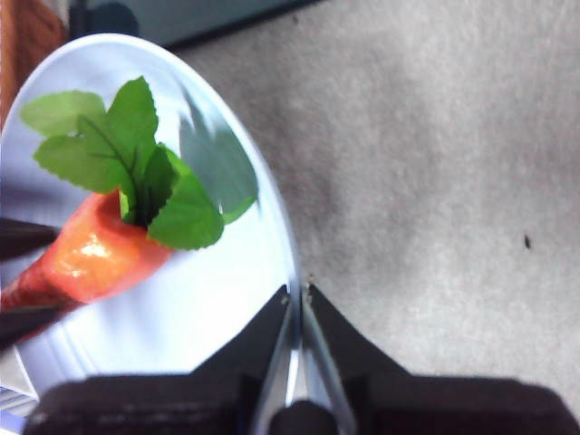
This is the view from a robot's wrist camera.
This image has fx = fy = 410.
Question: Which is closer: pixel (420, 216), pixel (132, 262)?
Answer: pixel (132, 262)

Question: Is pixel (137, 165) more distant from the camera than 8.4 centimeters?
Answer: yes

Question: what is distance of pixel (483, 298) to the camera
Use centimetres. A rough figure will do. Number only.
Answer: 18

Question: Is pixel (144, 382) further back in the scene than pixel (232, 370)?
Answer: no

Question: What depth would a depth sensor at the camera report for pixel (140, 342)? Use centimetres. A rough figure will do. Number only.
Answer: 20

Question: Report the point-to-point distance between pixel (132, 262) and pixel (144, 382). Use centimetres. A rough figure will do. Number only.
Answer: 12

